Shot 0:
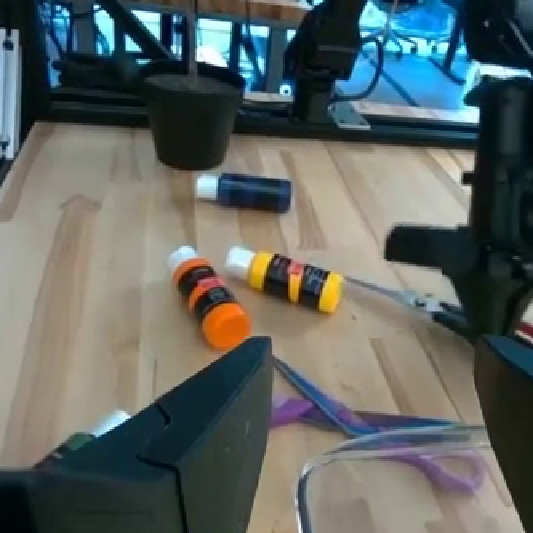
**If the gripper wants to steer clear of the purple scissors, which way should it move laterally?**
right

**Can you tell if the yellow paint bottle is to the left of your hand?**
Yes

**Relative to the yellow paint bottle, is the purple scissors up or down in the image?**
down

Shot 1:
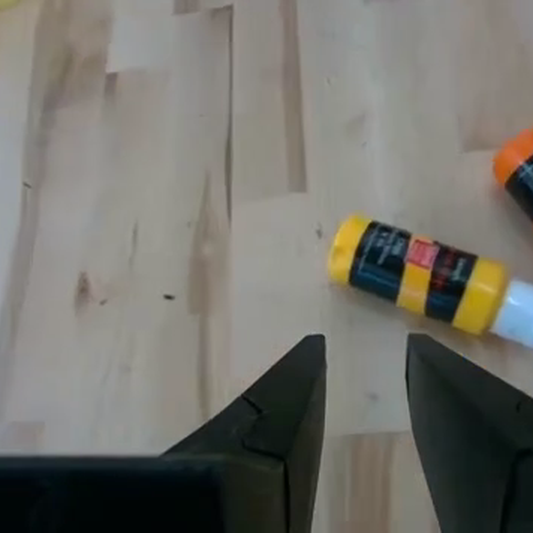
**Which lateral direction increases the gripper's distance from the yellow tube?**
left

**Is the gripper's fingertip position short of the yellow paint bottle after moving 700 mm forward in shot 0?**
No

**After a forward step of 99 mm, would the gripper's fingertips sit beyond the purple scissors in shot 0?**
No

